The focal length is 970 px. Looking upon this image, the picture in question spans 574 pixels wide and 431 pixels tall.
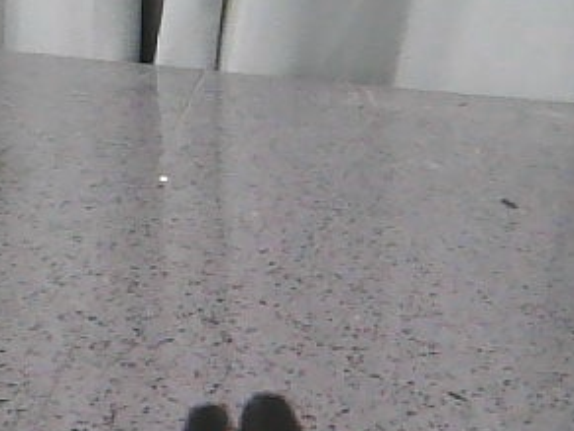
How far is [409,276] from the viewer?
38.4cm

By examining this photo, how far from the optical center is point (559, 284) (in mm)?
389

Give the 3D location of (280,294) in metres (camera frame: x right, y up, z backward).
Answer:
(-0.003, -0.029, -0.360)

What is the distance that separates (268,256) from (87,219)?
0.080 metres

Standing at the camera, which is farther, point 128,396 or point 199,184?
point 199,184

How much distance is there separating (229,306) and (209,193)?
4.11 inches

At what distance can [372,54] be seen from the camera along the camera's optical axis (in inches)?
26.36

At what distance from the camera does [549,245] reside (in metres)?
0.425

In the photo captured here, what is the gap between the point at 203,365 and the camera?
0.310 metres

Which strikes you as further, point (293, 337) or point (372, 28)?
point (372, 28)

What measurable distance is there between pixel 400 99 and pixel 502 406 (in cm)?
33.0

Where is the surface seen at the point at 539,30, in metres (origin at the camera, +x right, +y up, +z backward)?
(0.162, 0.119, -0.634)

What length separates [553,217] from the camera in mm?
454

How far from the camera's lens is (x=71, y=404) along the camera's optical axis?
0.930ft

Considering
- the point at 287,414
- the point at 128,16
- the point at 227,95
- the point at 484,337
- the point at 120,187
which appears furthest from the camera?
the point at 128,16

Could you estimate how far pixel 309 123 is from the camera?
1.805 ft

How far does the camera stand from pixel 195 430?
0.104 m

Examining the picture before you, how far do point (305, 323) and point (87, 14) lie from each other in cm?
35.7

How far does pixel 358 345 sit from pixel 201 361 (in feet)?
0.182

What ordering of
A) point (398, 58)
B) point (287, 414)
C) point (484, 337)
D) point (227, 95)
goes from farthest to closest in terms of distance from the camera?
point (398, 58) → point (227, 95) → point (484, 337) → point (287, 414)

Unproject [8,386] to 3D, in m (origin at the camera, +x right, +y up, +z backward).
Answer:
(-0.084, -0.052, -0.288)

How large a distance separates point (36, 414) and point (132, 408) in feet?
0.091
